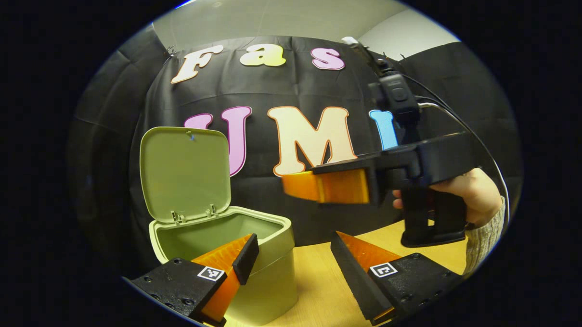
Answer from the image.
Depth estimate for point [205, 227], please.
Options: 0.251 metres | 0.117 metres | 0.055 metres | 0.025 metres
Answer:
0.251 metres
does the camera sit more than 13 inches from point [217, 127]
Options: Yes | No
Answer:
Yes
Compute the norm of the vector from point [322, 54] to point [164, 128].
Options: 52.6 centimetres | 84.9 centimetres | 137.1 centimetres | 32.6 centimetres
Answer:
84.9 centimetres
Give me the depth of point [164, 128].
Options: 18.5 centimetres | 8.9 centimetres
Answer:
18.5 centimetres
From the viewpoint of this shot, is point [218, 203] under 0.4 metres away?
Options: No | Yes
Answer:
Yes
